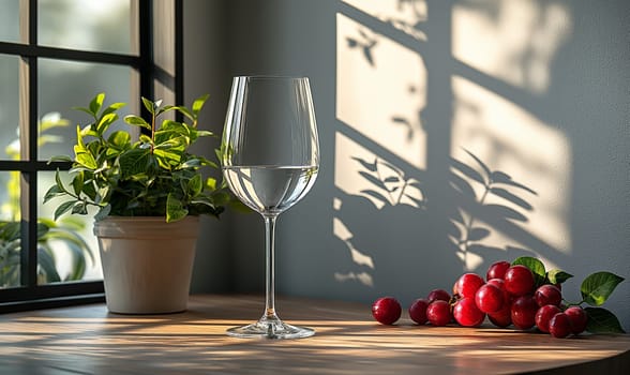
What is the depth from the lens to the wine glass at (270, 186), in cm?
111.3
